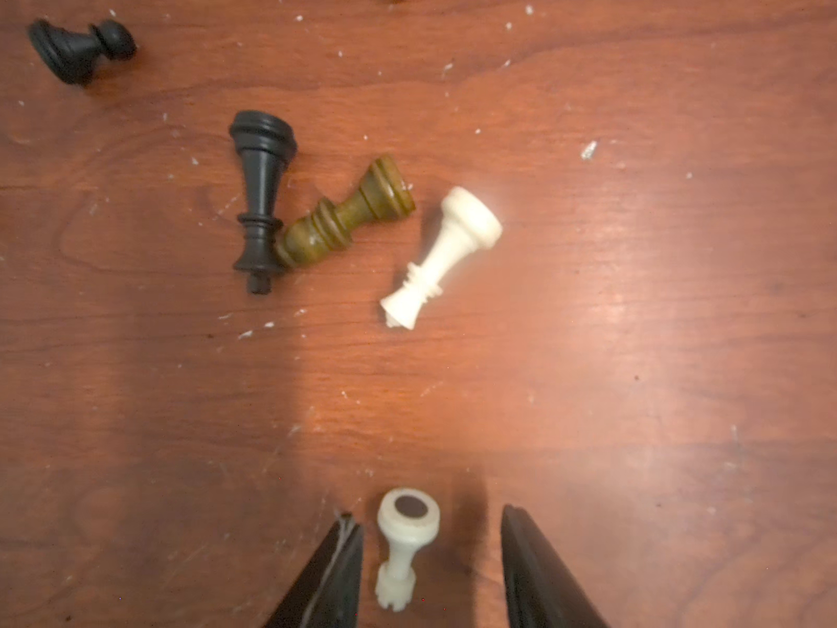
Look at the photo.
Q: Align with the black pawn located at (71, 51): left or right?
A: The answer is left.
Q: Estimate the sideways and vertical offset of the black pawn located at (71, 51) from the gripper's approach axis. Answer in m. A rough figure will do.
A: Go 0.11 meters left and 0.11 meters up.
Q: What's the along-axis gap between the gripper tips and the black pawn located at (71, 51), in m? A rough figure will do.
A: Around 0.07 meters forward.
